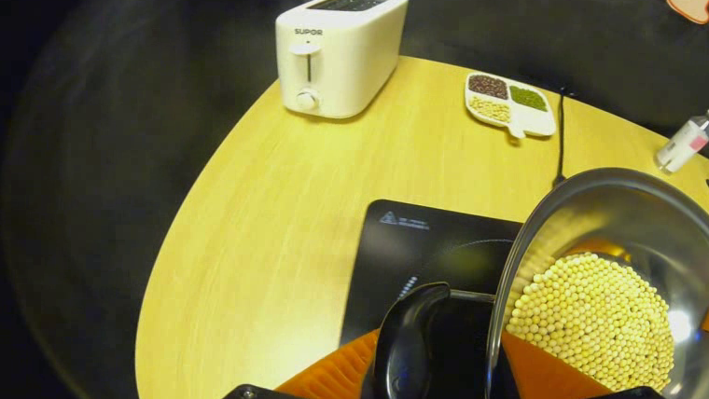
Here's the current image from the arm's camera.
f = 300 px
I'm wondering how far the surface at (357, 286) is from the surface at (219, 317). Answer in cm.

15.2 centimetres

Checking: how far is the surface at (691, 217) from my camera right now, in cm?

10.8 centimetres

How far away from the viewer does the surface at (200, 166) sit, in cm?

44.6 centimetres

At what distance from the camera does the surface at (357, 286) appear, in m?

0.219 metres

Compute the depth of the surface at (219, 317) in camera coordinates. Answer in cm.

25.0 centimetres

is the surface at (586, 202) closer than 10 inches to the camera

yes

